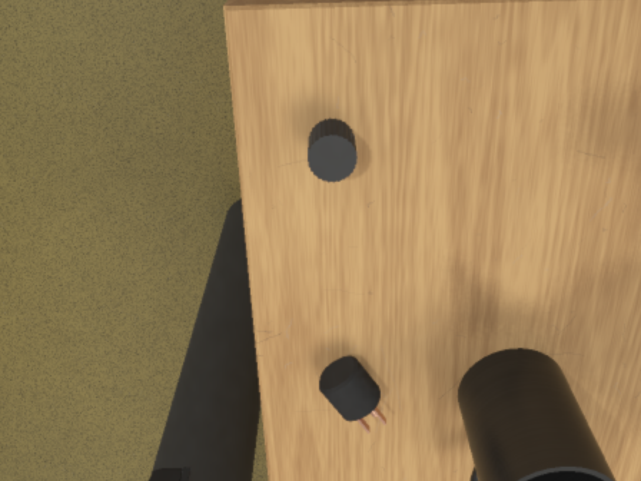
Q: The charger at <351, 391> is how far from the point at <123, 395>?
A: Roughly 937 mm
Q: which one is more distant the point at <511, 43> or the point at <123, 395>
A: The point at <123, 395>
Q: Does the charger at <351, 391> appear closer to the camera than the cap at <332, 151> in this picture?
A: No
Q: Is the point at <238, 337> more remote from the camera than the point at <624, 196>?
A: Yes
